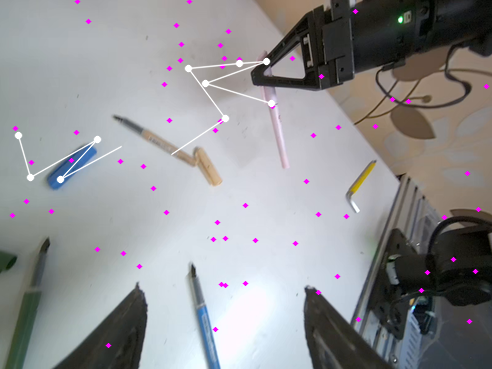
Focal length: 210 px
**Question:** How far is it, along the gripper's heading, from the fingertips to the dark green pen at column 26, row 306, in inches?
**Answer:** 2.0 inches

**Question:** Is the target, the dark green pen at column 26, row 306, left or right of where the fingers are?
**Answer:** left

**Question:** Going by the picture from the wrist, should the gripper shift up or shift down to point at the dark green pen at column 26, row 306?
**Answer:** down

